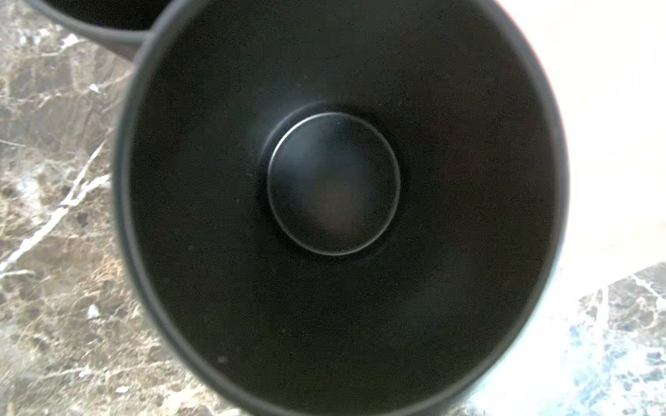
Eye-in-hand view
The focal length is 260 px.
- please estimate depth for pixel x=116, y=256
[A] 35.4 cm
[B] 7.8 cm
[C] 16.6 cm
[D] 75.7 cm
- [C] 16.6 cm
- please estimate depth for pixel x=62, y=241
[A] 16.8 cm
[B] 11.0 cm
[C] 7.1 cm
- [A] 16.8 cm
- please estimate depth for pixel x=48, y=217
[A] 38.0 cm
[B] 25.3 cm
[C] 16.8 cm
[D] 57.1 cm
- [C] 16.8 cm
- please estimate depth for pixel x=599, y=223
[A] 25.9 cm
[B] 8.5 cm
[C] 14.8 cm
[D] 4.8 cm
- [C] 14.8 cm
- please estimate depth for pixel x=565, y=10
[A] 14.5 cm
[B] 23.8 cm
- [A] 14.5 cm
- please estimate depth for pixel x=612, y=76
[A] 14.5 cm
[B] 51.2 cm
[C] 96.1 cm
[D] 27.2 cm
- [A] 14.5 cm
